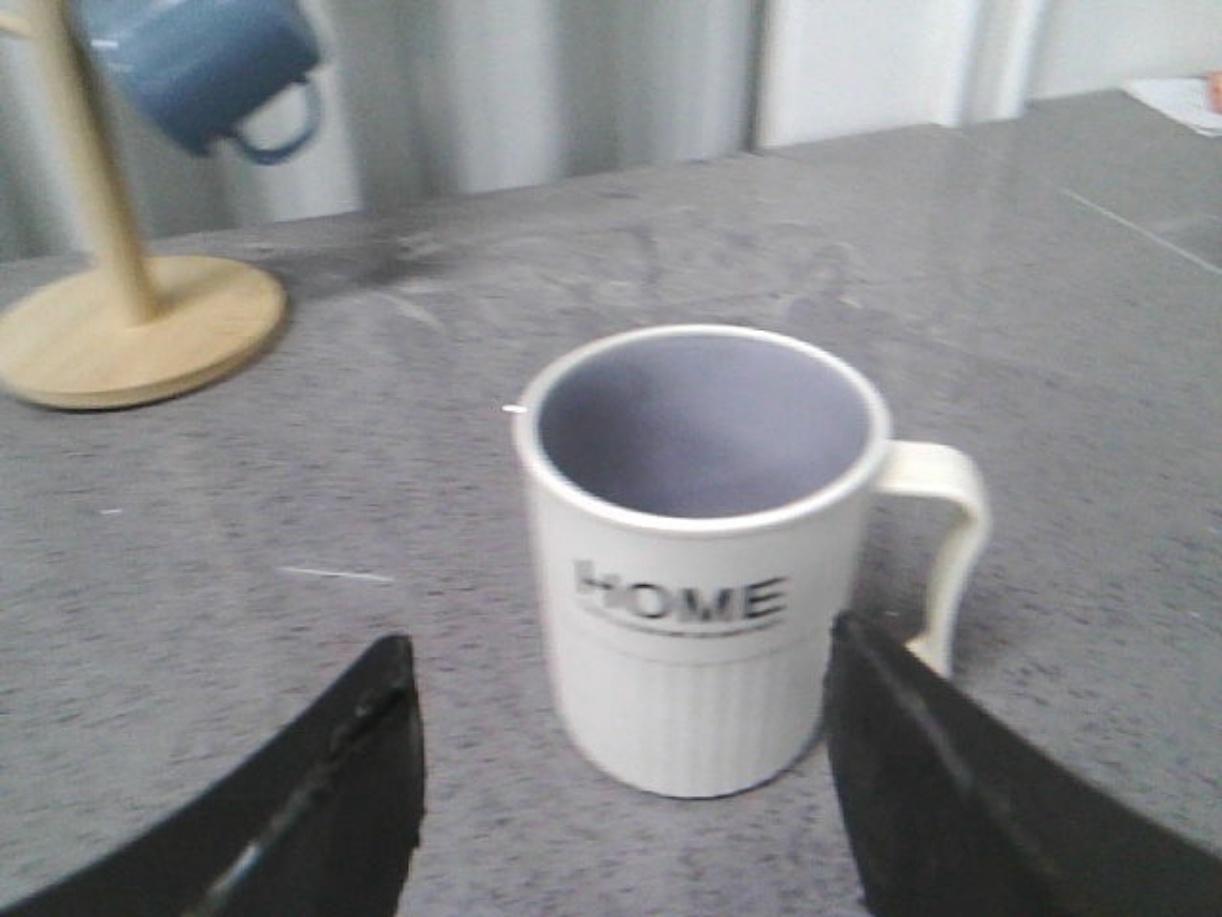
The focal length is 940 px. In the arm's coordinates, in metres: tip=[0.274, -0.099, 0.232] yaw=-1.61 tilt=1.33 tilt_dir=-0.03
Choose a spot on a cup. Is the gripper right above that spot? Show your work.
Cup: pixel (707, 463)
Spot straight below the gripper: below the picture
Gap right in the picture ≈ 0.024 m
Gap up in the picture ≈ 0.136 m
Picture right, in the arm's axes = (cos(yaw), sin(yaw)) = (cos(-1.61), sin(-1.61)) = (-0.039, -0.999)
Picture up, in the arm's axes = (-sin(yaw), cos(yaw)) = (0.999, -0.039)
Move = gap right × picture right + gap up × picture up = 0.024 × (-0.039, -0.999) + 0.136 × (0.999, -0.039) = (0.135, -0.029) m
New position = tip + move = (0.274, -0.099) + (0.135, -0.029) = (0.409, -0.128) m
Length of the move = √(0.135² + (-0.029)²) = 0.138 m
Lined up (within 0.02 m)? 0.138 ≥ 0.02, so no
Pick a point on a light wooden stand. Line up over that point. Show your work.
Light wooden stand: pixel (128, 333)
Spot straight below the gripper: below the picture
Gap right in the picture ≈ -0.224 m
Gap up in the picture ≈ 0.301 m
Picture right, in the arm's axes = (cos(yaw), sin(yaw)) = (cos(-1.61), sin(-1.61)) = (-0.039, -0.999)
Picture up, in the arm's axes = (-sin(yaw), cos(yaw)) = (0.999, -0.039)
Move = gap right × picture right + gap up × picture up = -0.224 × (-0.039, -0.999) + 0.301 × (0.999, -0.039) = (0.309, 0.212) m
New position = tip + move = (0.274, -0.099) + (0.309, 0.212) = (0.583, 0.113) m
Length of the move = √(0.309² + 0.212²) = 0.375 m
Already lined up (within 0.02 m)? 0.375 ≥ 0.02, so no
